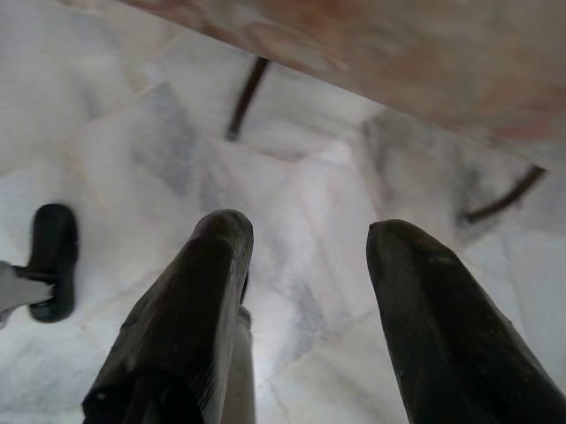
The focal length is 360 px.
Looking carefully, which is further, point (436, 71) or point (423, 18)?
point (436, 71)

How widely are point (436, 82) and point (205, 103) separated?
1.364 ft

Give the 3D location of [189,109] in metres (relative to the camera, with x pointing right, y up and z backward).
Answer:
(-0.160, 0.177, -0.627)

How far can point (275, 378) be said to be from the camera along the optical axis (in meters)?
0.65

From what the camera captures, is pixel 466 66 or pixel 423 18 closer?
pixel 423 18

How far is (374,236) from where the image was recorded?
0.323 feet

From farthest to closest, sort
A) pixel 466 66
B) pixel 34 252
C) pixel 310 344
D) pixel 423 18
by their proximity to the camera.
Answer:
pixel 310 344 > pixel 34 252 > pixel 466 66 > pixel 423 18

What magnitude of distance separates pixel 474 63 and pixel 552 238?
610 millimetres

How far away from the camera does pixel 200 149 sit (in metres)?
0.63

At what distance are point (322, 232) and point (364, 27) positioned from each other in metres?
0.42

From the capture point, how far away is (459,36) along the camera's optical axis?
10.37 inches

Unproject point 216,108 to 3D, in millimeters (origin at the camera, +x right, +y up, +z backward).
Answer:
(-114, 180, -632)

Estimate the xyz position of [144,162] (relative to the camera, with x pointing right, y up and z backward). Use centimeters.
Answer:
(-23.7, 8.2, -62.0)

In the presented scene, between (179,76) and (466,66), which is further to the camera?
(179,76)

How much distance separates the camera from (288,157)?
650mm

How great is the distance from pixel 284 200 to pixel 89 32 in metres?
0.45

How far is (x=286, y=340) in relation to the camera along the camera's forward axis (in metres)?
0.65

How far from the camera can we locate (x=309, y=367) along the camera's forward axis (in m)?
0.66

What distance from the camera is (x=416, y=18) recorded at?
0.853ft

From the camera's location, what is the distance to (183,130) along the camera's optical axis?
626 millimetres

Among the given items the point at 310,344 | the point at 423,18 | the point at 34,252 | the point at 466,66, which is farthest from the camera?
the point at 310,344

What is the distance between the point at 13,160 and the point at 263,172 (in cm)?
42.0

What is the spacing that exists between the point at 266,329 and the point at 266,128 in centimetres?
36.7
